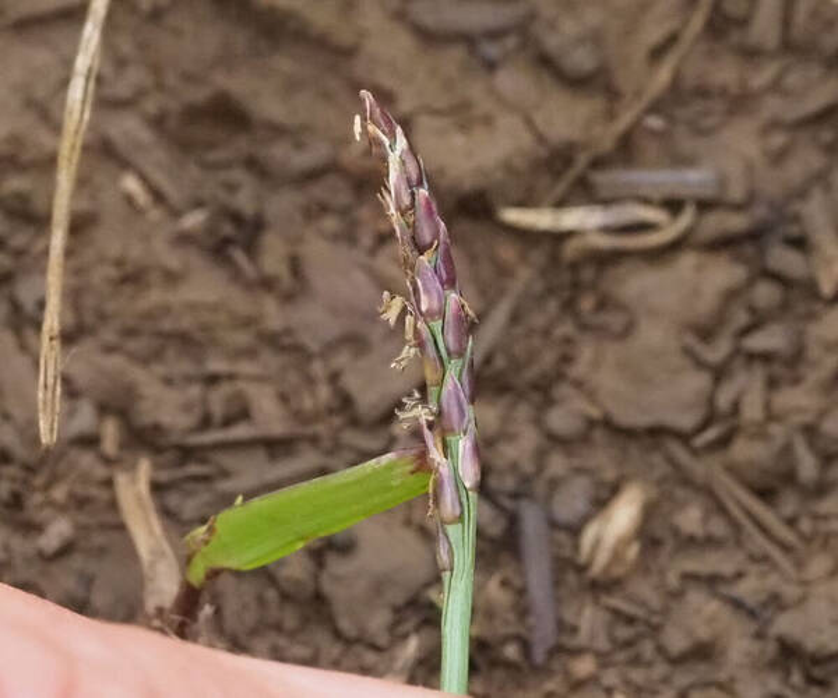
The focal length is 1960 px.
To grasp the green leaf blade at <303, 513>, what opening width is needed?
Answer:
0.003 meters
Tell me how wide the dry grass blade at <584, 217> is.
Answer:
0.002 meters
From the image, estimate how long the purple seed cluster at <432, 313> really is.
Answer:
0.026 meters
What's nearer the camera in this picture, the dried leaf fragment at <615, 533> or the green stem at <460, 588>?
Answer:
the green stem
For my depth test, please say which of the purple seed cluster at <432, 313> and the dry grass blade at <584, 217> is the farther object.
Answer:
the dry grass blade
